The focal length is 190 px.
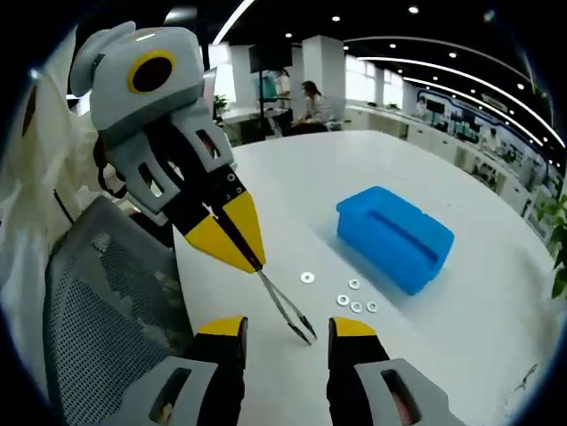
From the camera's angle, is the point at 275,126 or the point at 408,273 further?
the point at 275,126

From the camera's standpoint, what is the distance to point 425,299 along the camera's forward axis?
6.95 inches

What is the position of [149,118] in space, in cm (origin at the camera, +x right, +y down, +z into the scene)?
(-8.4, -6.2, 8.7)

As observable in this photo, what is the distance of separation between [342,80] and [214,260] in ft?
15.49

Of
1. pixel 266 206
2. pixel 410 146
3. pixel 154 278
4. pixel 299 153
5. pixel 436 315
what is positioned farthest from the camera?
pixel 410 146

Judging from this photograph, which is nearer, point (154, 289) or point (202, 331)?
point (202, 331)

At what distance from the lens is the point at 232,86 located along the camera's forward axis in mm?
3609

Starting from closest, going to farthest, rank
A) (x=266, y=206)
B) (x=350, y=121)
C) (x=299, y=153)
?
(x=266, y=206)
(x=299, y=153)
(x=350, y=121)

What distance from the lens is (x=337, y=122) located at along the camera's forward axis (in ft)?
6.88

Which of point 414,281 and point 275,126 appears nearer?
point 414,281

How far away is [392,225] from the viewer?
28.9cm

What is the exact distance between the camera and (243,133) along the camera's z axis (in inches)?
99.21

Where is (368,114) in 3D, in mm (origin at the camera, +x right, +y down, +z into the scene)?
(1399, -1683, 2634)

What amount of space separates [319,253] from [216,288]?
14.6cm

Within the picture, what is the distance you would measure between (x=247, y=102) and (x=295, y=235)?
463.8 cm

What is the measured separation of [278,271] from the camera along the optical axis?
234 mm

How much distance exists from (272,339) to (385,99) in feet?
21.46

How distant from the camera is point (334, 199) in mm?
366

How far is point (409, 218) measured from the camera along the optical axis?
0.858 feet

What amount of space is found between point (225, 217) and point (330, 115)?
242.5cm

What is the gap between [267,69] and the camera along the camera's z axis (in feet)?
4.70

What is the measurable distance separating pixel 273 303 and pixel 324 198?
0.24 meters

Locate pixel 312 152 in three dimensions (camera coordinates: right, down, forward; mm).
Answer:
(96, -200, 599)
